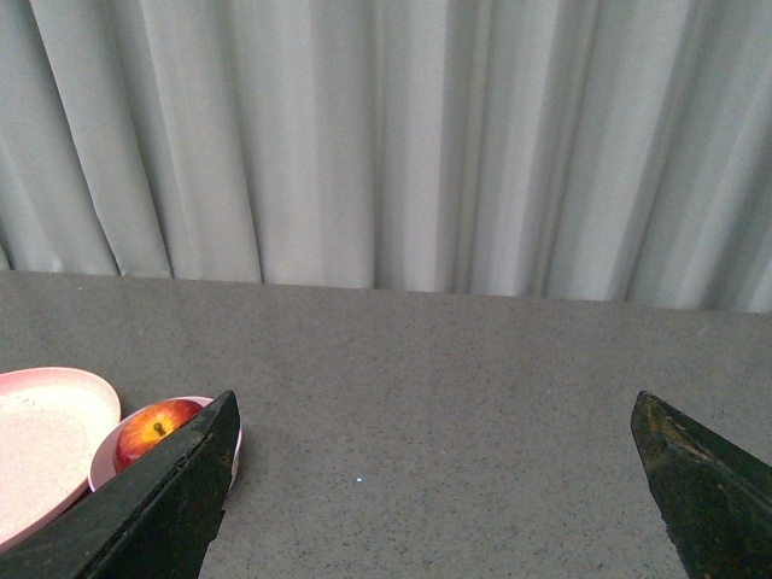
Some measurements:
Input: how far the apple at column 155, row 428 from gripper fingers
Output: about 36 centimeters
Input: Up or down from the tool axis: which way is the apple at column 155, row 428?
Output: down
